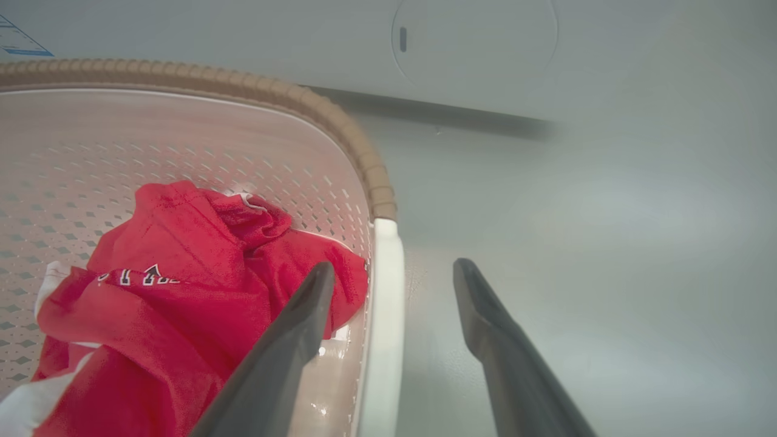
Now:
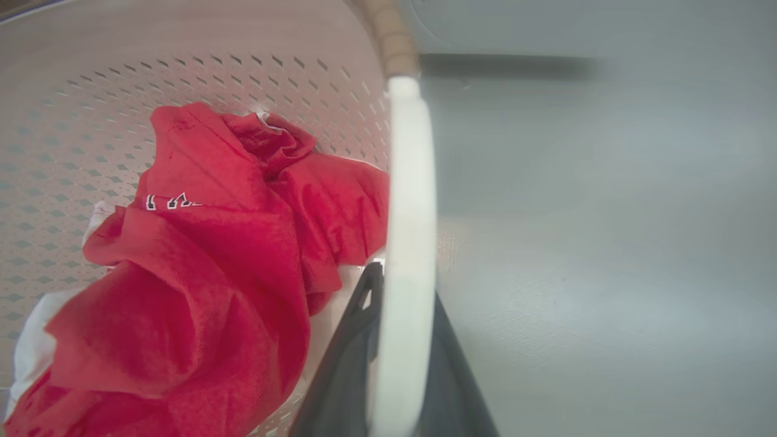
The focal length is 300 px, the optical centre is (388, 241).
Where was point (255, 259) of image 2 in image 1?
[232, 338]
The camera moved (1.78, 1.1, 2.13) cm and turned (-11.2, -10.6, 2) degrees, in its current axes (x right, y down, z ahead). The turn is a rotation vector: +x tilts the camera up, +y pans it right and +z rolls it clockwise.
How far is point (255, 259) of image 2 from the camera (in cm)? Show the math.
In image 1: (232, 338)
Lens distortion: small
Without the rotation = (232, 338) rotated by (11.2, 10.6, -2) degrees = (304, 276)
Disparity in x = 304 - 255 = 49 px
Pixels from centre = 304 - 388 = -84 px
Depth = (focal length * move right - pixels from centre * move ahead) / disparity = (300 * 1.78 - (-84) * 2.13) / 49 = (534 - (-178.92)) / 49 = 712.92 / 49 = 14.5 cm
